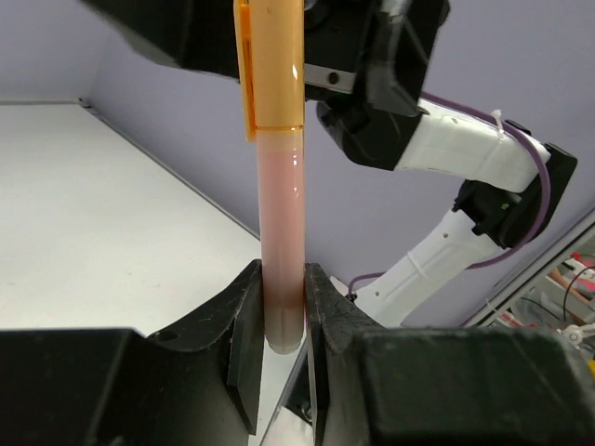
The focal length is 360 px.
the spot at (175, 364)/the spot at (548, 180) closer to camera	the spot at (175, 364)
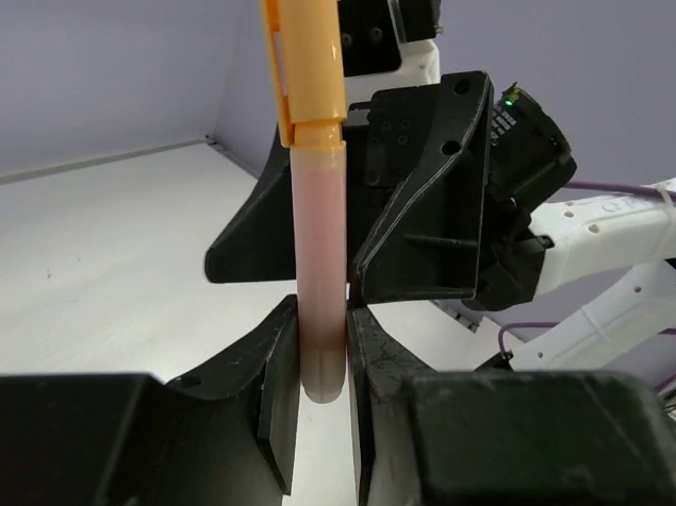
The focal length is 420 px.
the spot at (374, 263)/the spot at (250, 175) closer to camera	the spot at (374, 263)
